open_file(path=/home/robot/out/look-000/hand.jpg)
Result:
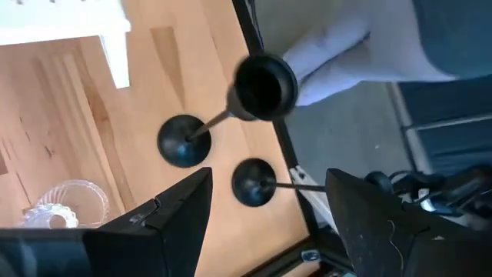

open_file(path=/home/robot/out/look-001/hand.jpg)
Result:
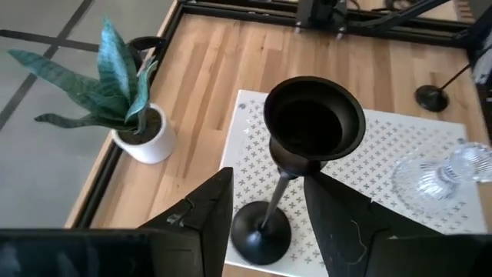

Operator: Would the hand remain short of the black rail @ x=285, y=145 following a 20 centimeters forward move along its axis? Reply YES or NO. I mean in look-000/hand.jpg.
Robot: YES
